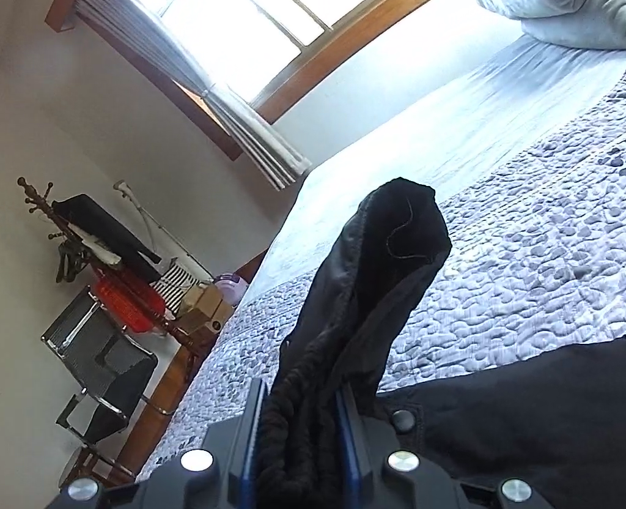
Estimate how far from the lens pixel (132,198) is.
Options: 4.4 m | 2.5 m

2.5 m

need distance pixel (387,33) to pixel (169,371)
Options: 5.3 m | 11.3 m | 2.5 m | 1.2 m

2.5 m

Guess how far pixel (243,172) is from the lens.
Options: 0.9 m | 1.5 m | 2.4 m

2.4 m

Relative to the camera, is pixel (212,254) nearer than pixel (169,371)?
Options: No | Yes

No

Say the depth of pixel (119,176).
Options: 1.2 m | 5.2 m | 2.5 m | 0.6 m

2.5 m

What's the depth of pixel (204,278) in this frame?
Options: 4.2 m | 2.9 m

2.9 m

